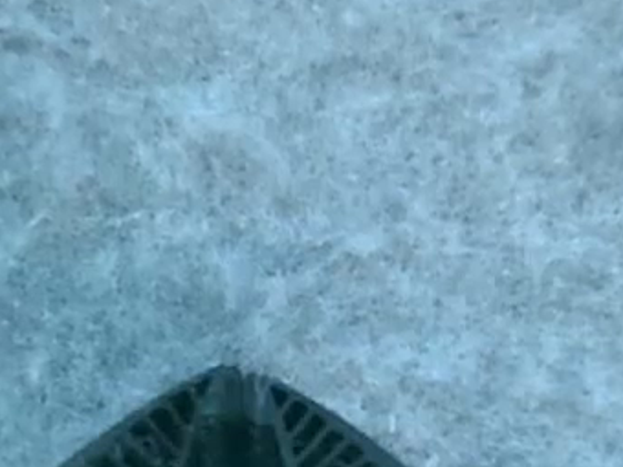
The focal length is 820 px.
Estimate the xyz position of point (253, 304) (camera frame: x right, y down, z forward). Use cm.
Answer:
(-1.0, 1.2, 13.9)

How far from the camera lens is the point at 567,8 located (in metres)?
0.141

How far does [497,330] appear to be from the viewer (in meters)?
0.134

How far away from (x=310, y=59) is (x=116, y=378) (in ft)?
0.211

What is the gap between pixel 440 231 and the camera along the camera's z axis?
0.450 feet

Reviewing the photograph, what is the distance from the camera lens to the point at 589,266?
135mm

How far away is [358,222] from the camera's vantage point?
13.9 cm

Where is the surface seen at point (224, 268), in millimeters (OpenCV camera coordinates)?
(-15, 6, 140)

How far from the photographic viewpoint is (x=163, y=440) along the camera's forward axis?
11.0 cm

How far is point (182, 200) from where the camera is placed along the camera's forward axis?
0.143 m

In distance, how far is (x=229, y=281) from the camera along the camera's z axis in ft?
0.458

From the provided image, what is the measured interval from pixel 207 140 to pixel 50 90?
0.101ft

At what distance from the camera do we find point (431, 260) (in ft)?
0.448

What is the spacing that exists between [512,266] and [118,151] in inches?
2.78

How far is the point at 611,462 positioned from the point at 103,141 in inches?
3.93

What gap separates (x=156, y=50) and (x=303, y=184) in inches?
1.44

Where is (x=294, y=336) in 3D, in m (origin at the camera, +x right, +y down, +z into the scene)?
(-0.003, 0.017, 0.137)

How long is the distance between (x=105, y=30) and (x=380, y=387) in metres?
0.080
